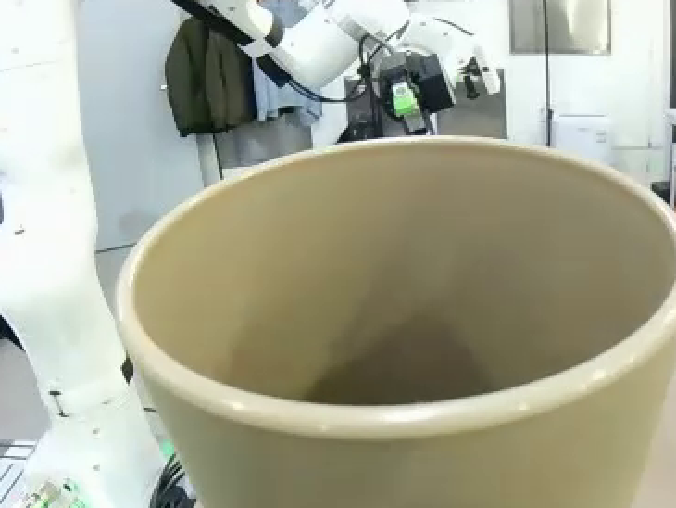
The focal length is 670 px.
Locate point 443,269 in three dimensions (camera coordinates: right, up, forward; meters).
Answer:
(0.020, -0.003, 0.129)

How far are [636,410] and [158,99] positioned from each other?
4.224 m

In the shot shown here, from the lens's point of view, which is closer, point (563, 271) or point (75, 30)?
point (563, 271)

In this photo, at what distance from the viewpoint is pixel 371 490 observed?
0.214 feet

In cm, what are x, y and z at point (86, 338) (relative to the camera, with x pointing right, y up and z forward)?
(-26.5, -8.2, 66.9)

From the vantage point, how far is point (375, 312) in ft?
0.440

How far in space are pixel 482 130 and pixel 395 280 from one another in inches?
156.71

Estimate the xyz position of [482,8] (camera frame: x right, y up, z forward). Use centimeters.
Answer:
(80.4, 145.3, 370.7)

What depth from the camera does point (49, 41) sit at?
587 mm

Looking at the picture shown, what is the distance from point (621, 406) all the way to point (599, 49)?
4139mm

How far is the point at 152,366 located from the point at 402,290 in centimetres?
6.8

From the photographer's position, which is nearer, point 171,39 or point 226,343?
point 226,343

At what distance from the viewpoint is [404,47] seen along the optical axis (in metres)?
0.834

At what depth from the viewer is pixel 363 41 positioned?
858 mm

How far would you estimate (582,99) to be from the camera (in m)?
3.815

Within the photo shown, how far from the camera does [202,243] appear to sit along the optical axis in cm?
10.9

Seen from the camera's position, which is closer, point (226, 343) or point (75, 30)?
point (226, 343)

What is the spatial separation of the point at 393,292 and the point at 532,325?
0.028m

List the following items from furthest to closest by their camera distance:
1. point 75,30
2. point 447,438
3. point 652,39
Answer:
1. point 652,39
2. point 75,30
3. point 447,438

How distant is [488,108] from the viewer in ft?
12.779

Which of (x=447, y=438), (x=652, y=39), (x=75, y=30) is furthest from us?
(x=652, y=39)

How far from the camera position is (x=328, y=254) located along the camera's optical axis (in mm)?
127
